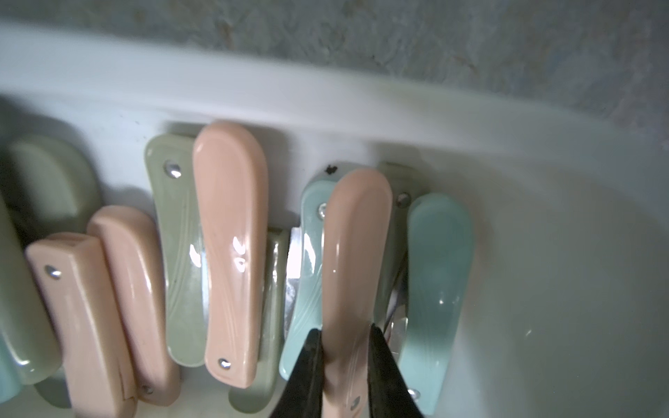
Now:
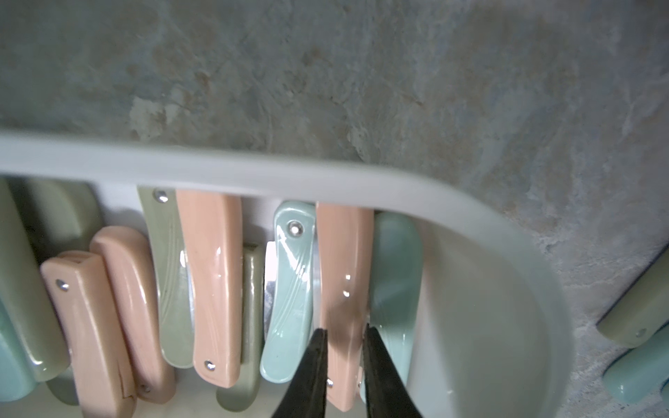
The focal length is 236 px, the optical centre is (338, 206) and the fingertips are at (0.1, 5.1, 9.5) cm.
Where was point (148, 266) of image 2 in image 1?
[155, 253]
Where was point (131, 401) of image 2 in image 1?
[132, 403]
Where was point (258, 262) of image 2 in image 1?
[283, 248]
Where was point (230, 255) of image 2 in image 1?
[255, 237]
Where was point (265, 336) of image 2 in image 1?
[286, 332]
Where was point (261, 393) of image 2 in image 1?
[278, 392]
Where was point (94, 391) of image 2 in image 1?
[90, 392]
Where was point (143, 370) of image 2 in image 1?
[146, 369]
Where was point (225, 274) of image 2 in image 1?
[248, 260]
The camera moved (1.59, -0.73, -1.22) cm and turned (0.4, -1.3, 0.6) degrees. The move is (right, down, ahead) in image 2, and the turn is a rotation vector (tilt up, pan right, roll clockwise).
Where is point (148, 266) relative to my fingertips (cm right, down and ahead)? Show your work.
In image 1: (155, 253)
Lens distortion: small
Corrected for the turn = (155, 253) rotated by (-0.4, 1.3, -0.6) degrees = (164, 256)
Shift in x = 164 - 148 = 16 px
Pixels from centre = 164 - 338 = -174 px
Depth = (focal length · move right - pixels from centre · move ahead) / shift = (236 · 1.59 - (-174) · (-1.22)) / 16 = (375.24 - 212.28) / 16 = 162.96 / 16 = 10.2 cm
Right of the camera ≈ -8.3 cm
Down from the camera ≈ 2.4 cm
Offset = (right, down, depth) - fingertips = (-8.3, 2.4, 10.2) - (0.1, 5.1, 9.5) = (-8.4, -2.7, 0.7) cm
Would the fingertips close on that exact spot? no
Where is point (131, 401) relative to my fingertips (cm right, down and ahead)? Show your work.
In image 1: (132, 403)
Lens distortion: small
Corrected for the turn = (132, 403) rotated by (-0.4, 1.3, -0.6) degrees = (142, 404)
Shift in x = 142 - 131 = 11 px
Pixels from centre = 142 - 338 = -196 px
Depth = (focal length · move right - pixels from centre · move ahead) / shift = (236 · 1.59 - (-196) · (-1.22)) / 11 = (375.24 - 239.12) / 11 = 136.12 / 11 = 12.4 cm
Right of the camera ≈ -11.0 cm
Down from the camera ≈ 9.6 cm
Offset = (right, down, depth) - fingertips = (-11.0, 9.6, 12.4) - (0.1, 5.1, 9.5) = (-11.1, 4.5, 2.9) cm
Would the fingertips close on that exact spot? no
